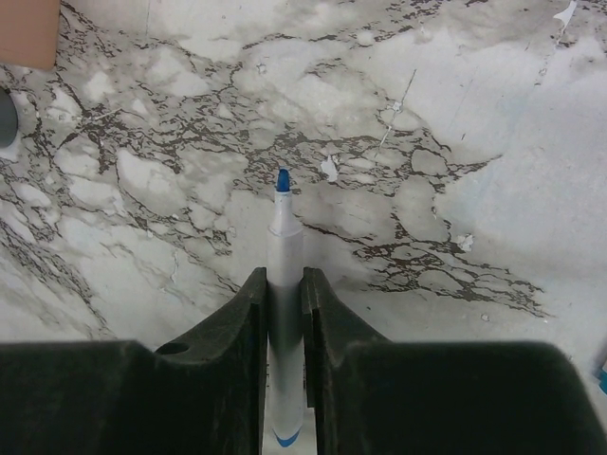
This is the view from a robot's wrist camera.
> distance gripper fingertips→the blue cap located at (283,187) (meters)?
0.040 meters.
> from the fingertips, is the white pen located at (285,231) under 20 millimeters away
No.
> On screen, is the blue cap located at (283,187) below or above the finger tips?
Above.
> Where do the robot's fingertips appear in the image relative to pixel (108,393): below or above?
Above.
